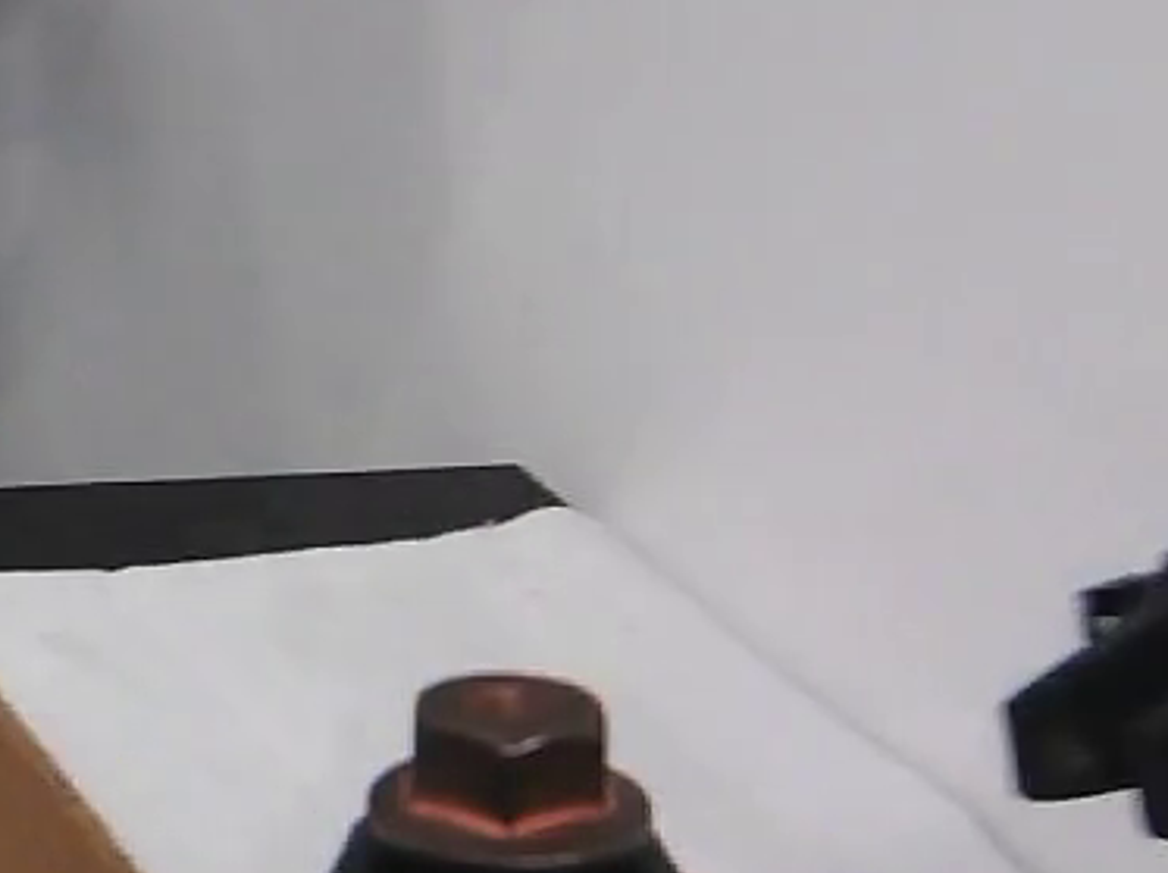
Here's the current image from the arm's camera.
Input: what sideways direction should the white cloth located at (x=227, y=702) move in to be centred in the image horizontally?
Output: right
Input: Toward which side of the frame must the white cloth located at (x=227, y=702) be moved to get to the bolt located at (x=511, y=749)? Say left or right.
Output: right
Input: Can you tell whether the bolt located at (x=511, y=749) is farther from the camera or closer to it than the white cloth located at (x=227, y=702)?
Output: closer
